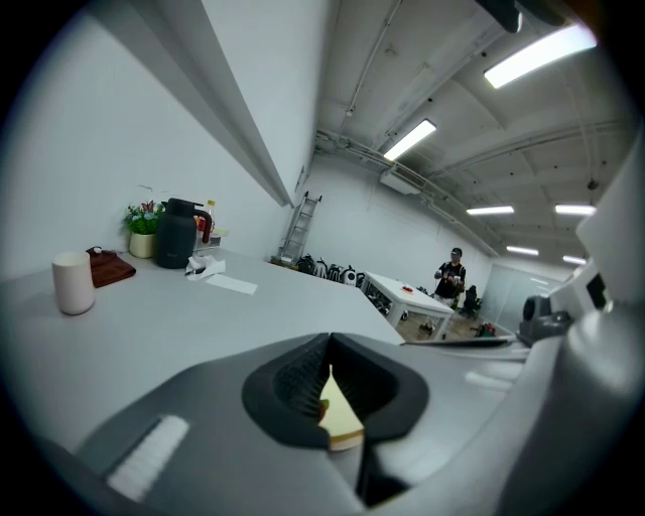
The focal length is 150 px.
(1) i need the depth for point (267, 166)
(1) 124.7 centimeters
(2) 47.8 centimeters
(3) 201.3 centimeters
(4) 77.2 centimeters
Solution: 1
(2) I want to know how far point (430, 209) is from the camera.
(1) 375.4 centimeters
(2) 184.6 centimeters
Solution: 1
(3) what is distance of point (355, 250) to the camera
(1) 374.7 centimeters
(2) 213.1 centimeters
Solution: 1
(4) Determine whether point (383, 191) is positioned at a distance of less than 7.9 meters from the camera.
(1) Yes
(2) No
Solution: 1
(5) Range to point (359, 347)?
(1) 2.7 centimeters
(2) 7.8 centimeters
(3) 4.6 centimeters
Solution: 2
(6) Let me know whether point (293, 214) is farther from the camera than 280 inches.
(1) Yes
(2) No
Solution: 2
